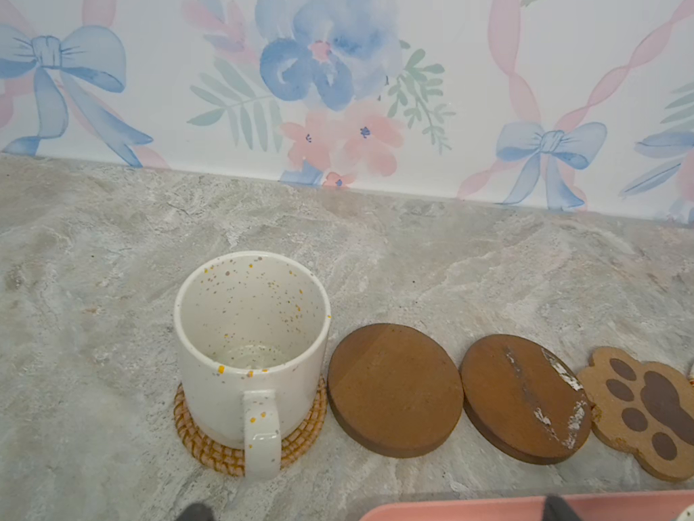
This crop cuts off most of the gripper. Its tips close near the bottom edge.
[request] The tan rattan coaster at (x=223, y=459) — how far ahead of the fingertips along the approach axis, in centimeters? A rough figure will do. Answer in JSON.
[reply] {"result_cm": 15}
[request] How long is a straight line from the fingertips to the paw-print coaster at (x=651, y=419), in centimeters? A rough figure will do. Answer in JSON.
[reply] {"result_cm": 38}
[request] How far forward must the end effector still travel before its fingertips come level with the speckled cream mug at (x=254, y=314), in centimeters? A rough figure will do. Answer in JSON.
[reply] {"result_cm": 21}
[request] The speckled cream mug at (x=254, y=314), left or right of the fingertips, and how much, in centimeters? A rough figure will do. Answer in JSON. Count left as positive.
[reply] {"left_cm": 8}
[request] The tan rattan coaster at (x=223, y=459), left of the hand or right of it? Answer in JSON.
[reply] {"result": "left"}
